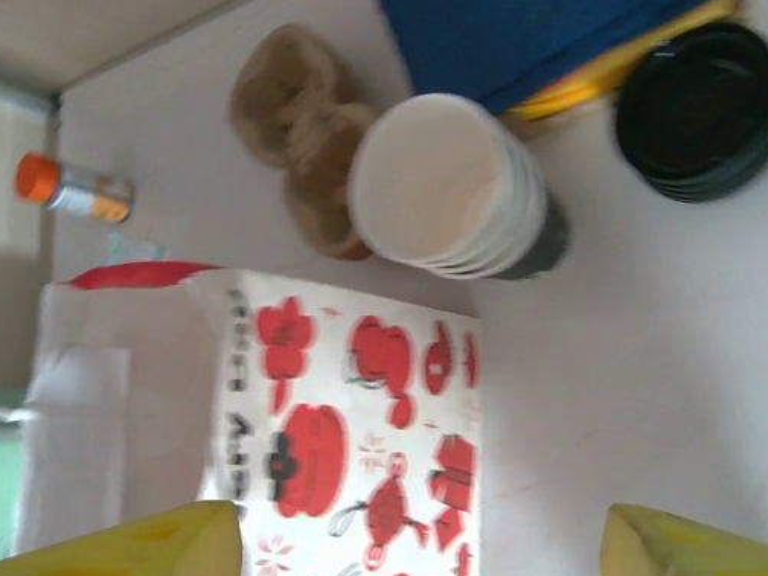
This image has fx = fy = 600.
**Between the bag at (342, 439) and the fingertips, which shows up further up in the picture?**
The bag at (342, 439).

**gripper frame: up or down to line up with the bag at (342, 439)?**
Down.

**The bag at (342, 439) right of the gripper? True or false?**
False.

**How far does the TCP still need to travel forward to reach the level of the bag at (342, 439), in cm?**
About 17.6 cm.

